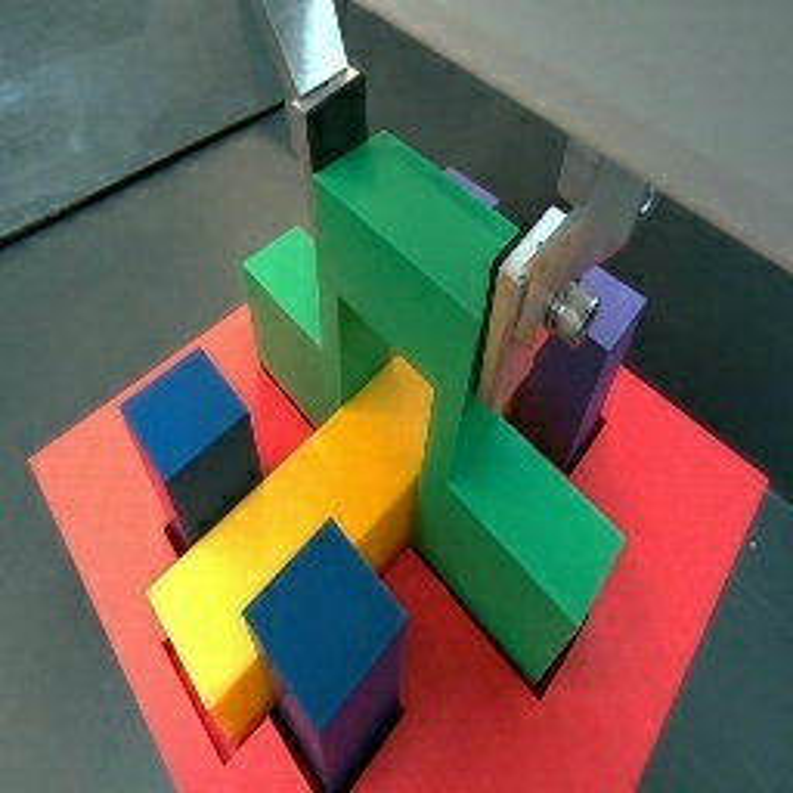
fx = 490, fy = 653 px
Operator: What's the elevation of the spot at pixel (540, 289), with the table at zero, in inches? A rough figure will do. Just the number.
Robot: 6
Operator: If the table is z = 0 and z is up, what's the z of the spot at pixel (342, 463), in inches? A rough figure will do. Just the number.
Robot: 3
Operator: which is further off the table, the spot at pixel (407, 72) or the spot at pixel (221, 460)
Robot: spot at pixel (221, 460)
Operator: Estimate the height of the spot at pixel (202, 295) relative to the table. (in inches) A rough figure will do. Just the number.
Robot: 0
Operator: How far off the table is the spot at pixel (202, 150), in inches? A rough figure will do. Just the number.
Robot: 0
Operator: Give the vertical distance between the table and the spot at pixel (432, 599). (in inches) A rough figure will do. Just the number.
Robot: 2
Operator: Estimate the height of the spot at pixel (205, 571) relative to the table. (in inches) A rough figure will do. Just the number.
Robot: 3
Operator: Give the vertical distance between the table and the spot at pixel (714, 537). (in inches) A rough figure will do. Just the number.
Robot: 2
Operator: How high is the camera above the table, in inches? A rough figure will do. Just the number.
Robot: 9
